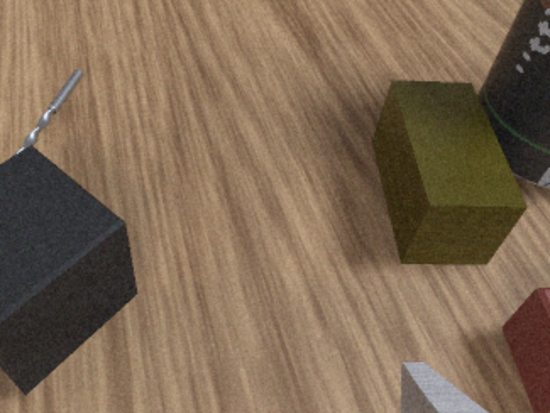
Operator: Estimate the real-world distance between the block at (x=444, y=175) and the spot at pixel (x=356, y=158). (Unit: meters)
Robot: 0.057 meters
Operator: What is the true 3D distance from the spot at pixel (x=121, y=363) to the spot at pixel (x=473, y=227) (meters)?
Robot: 0.127 meters
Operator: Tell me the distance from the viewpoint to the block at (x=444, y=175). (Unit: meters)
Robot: 0.196 meters
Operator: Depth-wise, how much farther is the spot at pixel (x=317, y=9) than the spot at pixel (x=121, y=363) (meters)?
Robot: 0.132 meters
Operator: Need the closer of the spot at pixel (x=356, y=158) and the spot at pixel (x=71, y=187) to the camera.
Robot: the spot at pixel (x=71, y=187)
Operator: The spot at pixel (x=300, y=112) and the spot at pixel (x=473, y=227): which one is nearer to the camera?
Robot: the spot at pixel (x=473, y=227)
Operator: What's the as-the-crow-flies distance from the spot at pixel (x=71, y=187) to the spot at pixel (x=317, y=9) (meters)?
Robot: 0.204 meters
